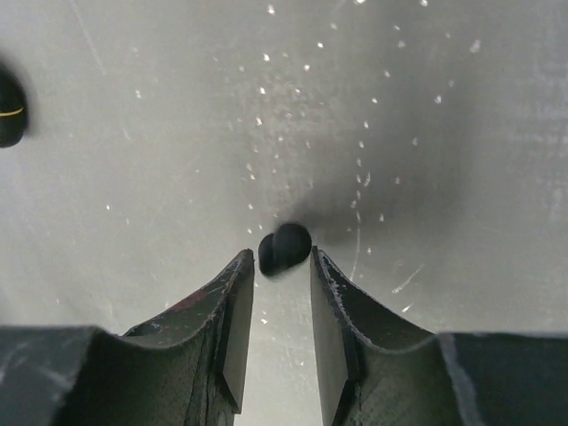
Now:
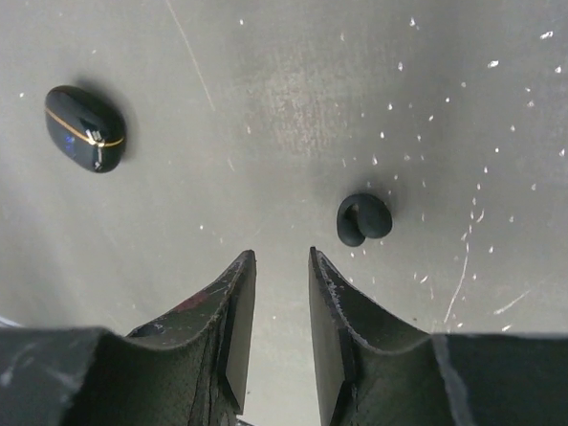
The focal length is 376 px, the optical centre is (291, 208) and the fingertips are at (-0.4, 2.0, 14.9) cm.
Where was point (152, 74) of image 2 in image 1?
[43, 36]
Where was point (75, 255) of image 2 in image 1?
out of view
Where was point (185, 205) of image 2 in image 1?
[91, 183]
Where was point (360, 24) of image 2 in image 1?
out of view
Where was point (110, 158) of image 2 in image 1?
[10, 132]
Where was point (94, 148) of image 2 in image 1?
out of view
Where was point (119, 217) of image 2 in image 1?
[31, 200]
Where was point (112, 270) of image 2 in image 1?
[33, 260]
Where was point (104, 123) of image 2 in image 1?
out of view
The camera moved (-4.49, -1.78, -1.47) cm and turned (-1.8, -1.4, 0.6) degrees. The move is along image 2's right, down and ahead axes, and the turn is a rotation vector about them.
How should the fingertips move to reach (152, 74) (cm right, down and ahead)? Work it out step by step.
Same point in image 1: (43, 36)
Lens distortion: small
Corrected for the turn = (43, 36) rotated by (1.8, 1.4, -0.6) degrees = (51, 27)
Parallax in x = 51 - 152 = -101 px
Pixels from centre = 51 - 291 = -240 px
Depth = (focal length * move right - pixels from centre * move ahead) / parallax = (376 * (-4.49) - (-240) * (-1.47)) / (-101) = (-1688.24 - 352.8) / (-101) = -2041.04 / (-101) = 20.2 cm
Right of the camera = (x - centre x) * depth / focal length = (152 - 291) * 20.2 / 376 = -7.5 cm
Down from the camera = (y - centre y) * depth / focal length = (74 - 208) * 20.2 / 376 = -7.2 cm
From the fingertips = (right, down, depth) - fingertips = (-7.5, -7.2, 20.2) - (-0.4, 2.0, 14.9) = (-7.1, -9.2, 5.3) cm
If I closed now, would that point be between the fingertips? no
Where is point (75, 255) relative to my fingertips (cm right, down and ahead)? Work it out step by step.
Same point in image 1: out of view, so can't triangulate
Depth ~ 33.5 cm
Right of the camera ~ -19.5 cm
Down from the camera ~ 4.2 cm
From the fingertips = (right, down, depth) - fingertips = (-19.5, 4.2, 33.5) - (-0.4, 2.0, 14.9) = (-19.1, 2.2, 18.6) cm
If I closed now, would that point be between the fingertips? no
